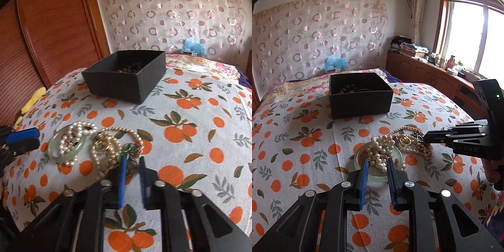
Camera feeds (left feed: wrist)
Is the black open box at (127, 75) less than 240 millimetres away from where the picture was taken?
yes

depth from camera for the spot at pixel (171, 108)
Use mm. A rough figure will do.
173 millimetres

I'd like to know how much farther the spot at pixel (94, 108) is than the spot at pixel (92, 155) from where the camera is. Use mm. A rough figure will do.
65 millimetres

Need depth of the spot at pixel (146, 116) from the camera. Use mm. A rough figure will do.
173 millimetres

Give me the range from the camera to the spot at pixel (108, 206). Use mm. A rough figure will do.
63 millimetres

